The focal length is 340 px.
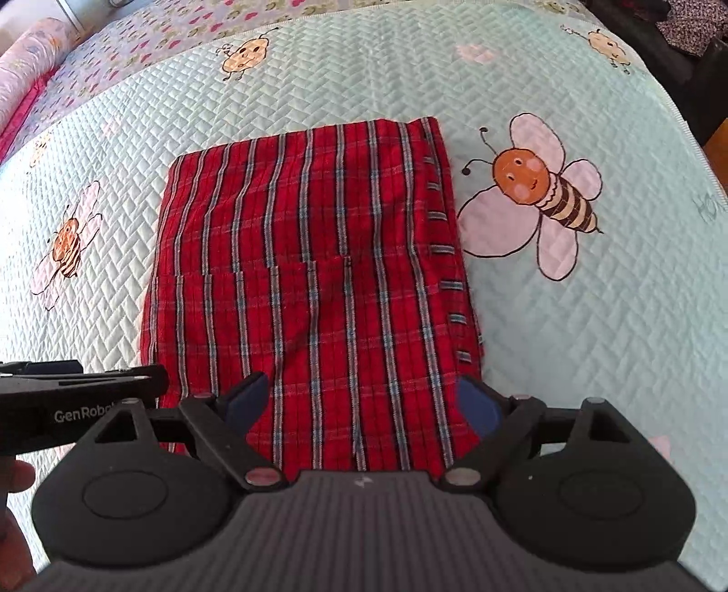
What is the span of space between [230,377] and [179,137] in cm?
33.7

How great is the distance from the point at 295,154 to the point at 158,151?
0.228 m

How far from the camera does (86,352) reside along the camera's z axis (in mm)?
276

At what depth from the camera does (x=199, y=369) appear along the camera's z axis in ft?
0.833

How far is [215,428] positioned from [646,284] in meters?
0.337

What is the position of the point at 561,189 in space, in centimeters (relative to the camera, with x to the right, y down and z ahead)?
(18.2, -11.3, 27.1)

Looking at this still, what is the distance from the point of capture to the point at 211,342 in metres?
0.258

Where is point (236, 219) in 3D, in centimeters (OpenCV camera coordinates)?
(-12.1, -8.1, 28.5)

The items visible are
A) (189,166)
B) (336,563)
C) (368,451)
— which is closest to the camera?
(336,563)

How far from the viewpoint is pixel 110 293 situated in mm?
294

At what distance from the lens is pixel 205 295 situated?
0.268 m

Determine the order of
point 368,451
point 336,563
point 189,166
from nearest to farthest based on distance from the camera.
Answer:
point 336,563, point 368,451, point 189,166

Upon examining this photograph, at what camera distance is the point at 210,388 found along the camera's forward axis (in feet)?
0.815

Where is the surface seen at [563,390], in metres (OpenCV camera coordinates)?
(0.147, 0.063, 0.222)

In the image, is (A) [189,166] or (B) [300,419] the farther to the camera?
(A) [189,166]

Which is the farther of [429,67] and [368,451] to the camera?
[429,67]

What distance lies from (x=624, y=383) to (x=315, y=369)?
0.250 m

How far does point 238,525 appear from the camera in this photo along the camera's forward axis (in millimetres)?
42

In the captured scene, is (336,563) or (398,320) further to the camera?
(398,320)

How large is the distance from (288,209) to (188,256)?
10.6 cm

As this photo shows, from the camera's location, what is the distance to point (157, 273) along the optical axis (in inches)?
11.19

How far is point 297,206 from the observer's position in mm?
278

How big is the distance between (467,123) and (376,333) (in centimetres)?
23.6
